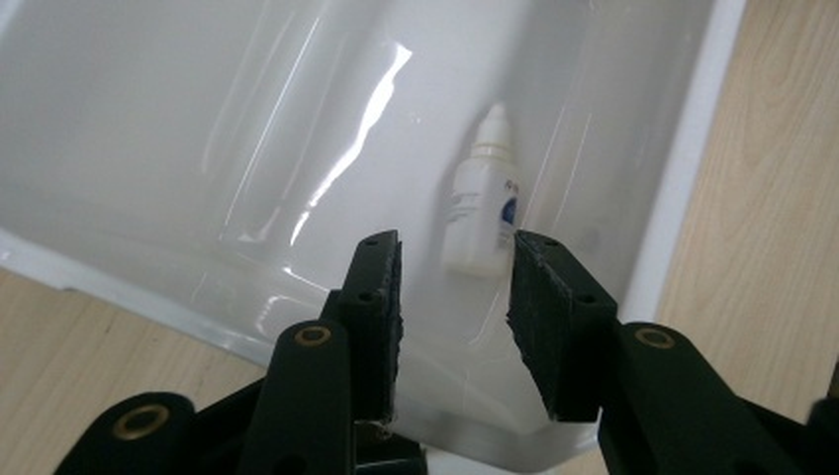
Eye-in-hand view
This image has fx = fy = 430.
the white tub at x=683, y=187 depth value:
98 mm
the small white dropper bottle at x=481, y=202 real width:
33 mm
